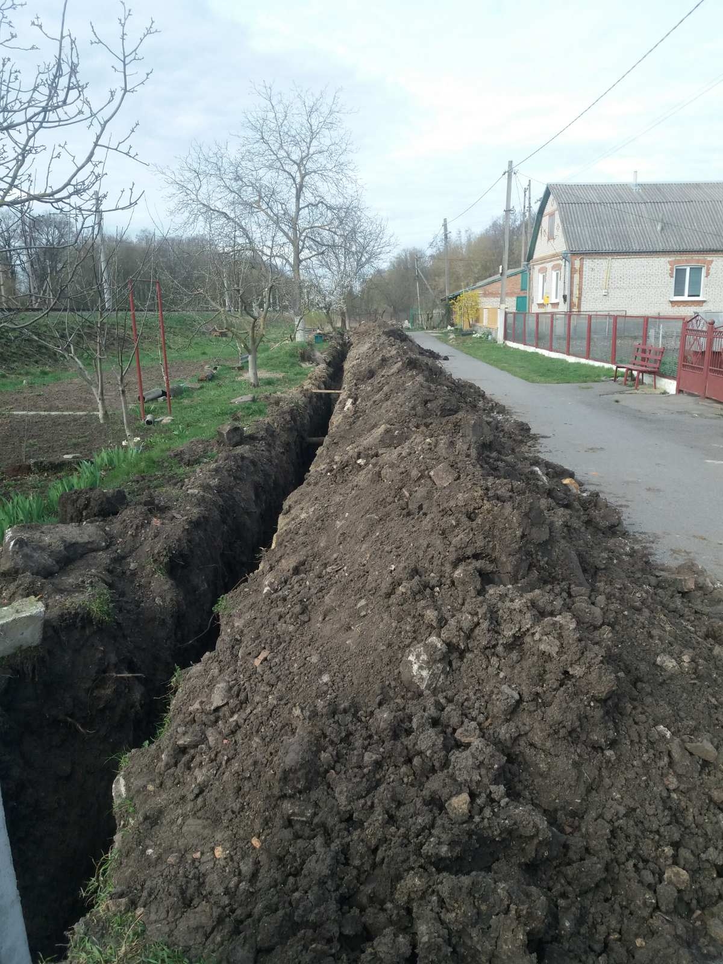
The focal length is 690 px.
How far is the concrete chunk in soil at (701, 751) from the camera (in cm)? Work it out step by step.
Edges: (684, 743), (717, 760)
Actual size: about 15.6 cm
Size in pixels = sqrt((717 - 684)^2 + (760 - 743)^2) = 37 px
Distance = focal length * actual size / size in pixels = 690 * 15.6 / 37 = 290.9 cm
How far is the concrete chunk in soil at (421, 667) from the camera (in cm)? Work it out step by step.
Edges: (430, 636), (430, 691)
Actual size: about 26.3 cm
Size in pixels = 691 - 636 = 55 px
Distance = focal length * actual size / size in pixels = 690 * 26.3 / 55 = 329.9 cm
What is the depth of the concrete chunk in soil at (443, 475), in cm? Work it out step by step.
Edges: (433, 482), (453, 469)
Actual size: about 16.9 cm
Size in pixels = sqrt((453 - 433)^2 + (482 - 469)^2) = 24 px
Distance = focal length * actual size / size in pixels = 690 * 16.9 / 24 = 485.9 cm
